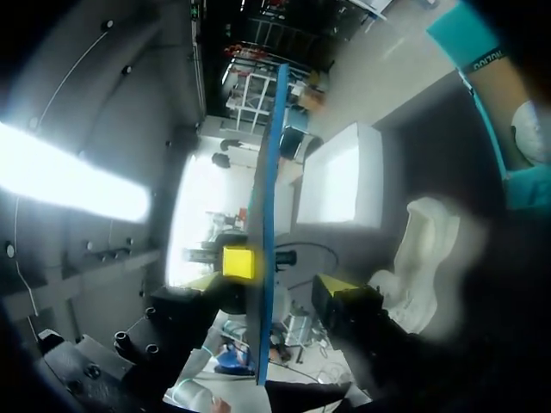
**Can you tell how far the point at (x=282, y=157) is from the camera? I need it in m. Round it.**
about 1.7 m

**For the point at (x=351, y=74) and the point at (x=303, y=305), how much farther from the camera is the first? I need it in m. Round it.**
about 1.1 m

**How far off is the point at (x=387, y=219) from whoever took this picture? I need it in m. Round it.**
about 0.4 m

